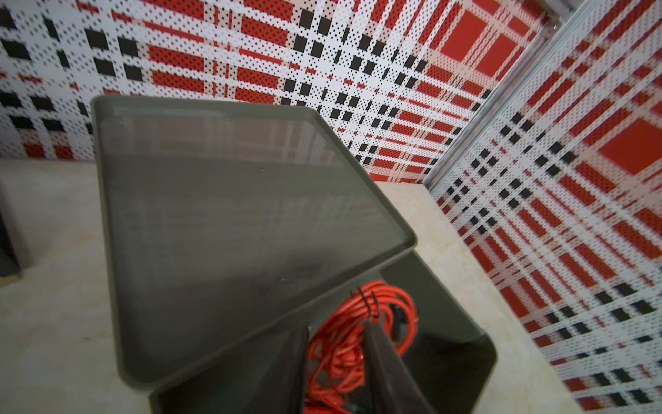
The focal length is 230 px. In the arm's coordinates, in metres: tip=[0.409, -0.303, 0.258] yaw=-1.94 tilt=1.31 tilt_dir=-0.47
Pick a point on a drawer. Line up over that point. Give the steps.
Drawer: at (229, 200)
Where the gripper would land: (309, 362)
Error right in the picture ≈ -0.066 m
Error up in the picture ≈ 0.088 m
Picture right, in the arm's axes = (cos(yaw), sin(yaw)) = (cos(-1.94), sin(-1.94)) = (-0.361, -0.933)
Picture up, in the arm's axes = (-sin(yaw), cos(yaw)) = (0.933, -0.361)
Move = error right × picture right + error up × picture up = -0.066 × (-0.361, -0.933) + 0.088 × (0.933, -0.361) = (0.106, 0.030) m
New position = tip + move = (0.409, -0.303) + (0.106, 0.030) = (0.515, -0.273) m
Length of the move = √(0.106² + 0.030²) = 0.110 m
Lined up already (within 0.02 m)? 0.110 ≥ 0.02, so no
